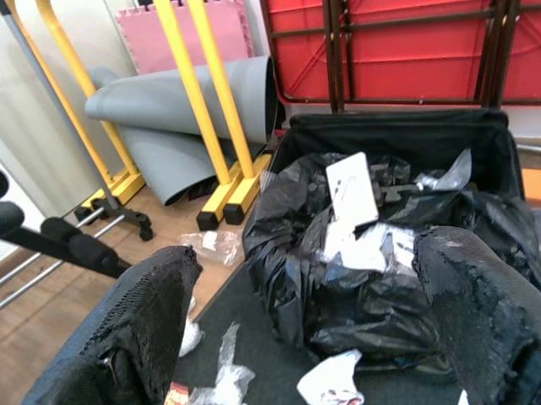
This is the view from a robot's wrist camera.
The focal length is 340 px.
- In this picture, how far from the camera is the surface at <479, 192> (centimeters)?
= 60.7
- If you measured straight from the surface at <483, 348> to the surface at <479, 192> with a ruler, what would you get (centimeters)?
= 63.1
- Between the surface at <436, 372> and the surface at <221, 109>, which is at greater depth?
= surface at <221, 109>
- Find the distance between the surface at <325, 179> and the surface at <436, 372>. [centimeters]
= 44.1
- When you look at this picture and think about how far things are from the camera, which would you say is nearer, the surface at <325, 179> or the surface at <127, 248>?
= surface at <325, 179>
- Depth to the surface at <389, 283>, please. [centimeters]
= 57.2
